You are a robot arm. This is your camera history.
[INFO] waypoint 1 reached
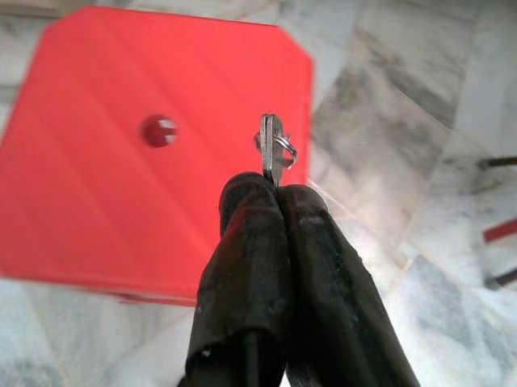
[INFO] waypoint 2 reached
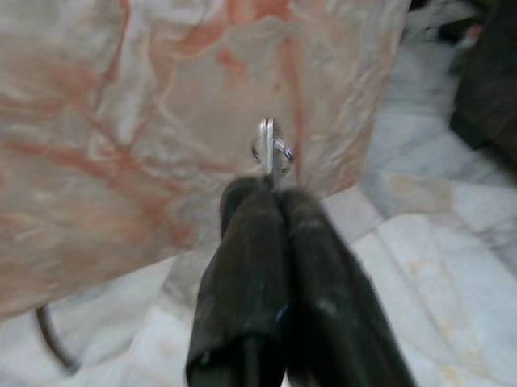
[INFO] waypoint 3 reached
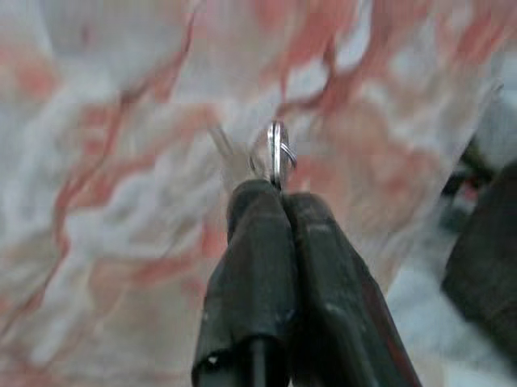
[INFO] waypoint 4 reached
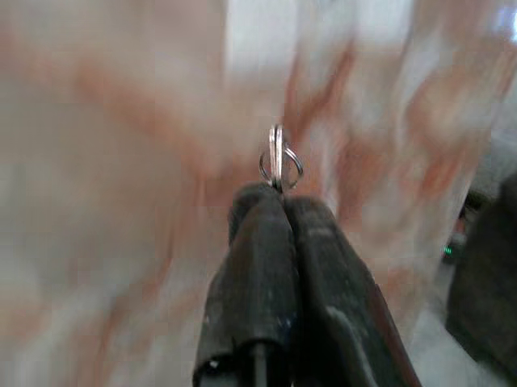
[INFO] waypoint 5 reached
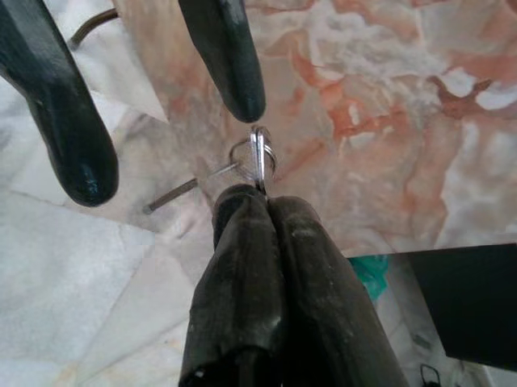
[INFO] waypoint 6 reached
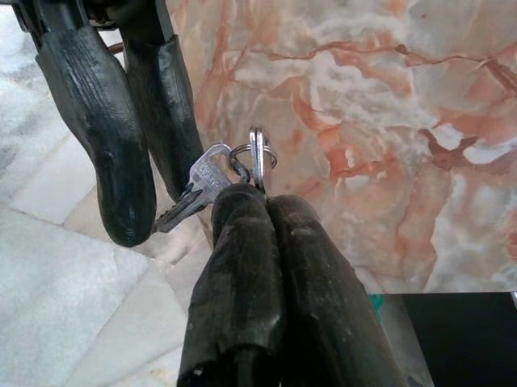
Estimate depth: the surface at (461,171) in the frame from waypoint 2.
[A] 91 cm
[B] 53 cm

A

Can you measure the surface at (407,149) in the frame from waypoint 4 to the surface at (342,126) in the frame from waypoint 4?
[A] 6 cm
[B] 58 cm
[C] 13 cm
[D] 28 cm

A

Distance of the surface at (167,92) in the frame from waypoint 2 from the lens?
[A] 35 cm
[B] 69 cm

A

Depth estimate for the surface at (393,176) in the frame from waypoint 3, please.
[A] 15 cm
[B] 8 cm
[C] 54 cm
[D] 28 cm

D

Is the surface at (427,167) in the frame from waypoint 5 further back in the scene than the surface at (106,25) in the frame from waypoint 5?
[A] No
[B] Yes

A

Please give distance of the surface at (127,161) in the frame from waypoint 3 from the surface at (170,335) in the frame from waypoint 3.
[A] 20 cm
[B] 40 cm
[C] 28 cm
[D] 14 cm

A

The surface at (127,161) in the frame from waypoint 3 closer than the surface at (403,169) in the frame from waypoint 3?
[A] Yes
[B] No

A

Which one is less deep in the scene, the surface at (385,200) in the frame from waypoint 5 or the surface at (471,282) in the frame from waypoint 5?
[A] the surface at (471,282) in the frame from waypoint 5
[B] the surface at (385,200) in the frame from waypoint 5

B

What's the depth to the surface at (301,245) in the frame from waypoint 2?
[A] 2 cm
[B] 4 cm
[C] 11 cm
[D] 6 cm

D

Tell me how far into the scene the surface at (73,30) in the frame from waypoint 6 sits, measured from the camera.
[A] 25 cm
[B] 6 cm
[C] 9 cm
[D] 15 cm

C

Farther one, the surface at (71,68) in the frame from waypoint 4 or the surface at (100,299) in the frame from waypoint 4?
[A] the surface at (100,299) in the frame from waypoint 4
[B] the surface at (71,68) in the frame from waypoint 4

A

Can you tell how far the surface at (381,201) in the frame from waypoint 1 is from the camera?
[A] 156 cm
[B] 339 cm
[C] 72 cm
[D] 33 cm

C

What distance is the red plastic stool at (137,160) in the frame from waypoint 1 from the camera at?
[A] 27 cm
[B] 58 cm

A

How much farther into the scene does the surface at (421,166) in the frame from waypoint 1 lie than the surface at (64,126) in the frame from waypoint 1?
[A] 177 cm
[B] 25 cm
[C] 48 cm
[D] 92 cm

C

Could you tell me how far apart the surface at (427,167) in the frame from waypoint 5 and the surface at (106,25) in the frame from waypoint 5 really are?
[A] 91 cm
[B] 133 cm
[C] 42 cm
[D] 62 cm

A

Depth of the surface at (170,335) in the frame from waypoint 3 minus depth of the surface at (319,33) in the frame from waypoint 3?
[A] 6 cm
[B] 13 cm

B

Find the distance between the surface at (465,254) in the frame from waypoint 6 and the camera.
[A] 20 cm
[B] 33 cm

B

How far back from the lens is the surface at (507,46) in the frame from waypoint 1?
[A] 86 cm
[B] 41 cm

A

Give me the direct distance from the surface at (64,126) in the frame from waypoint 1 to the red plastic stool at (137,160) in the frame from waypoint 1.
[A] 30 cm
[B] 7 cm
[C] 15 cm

B

